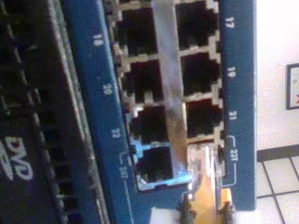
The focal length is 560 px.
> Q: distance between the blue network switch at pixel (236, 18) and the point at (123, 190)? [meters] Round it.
Measured in 3D, the distance from the blue network switch at pixel (236, 18) to the point at (123, 190) is 0.06 meters.
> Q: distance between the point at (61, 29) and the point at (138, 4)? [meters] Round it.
Measured in 3D, the distance from the point at (61, 29) to the point at (138, 4) is 0.02 meters.
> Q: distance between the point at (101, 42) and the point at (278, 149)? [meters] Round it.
Measured in 3D, the distance from the point at (101, 42) to the point at (278, 149) is 4.73 meters.
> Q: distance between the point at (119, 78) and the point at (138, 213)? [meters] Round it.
Measured in 3D, the distance from the point at (119, 78) to the point at (138, 213) is 0.05 meters.
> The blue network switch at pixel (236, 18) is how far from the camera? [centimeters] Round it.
Along the camera's viewing axis, the blue network switch at pixel (236, 18) is 13 centimeters out.
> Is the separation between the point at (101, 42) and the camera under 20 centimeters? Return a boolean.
true
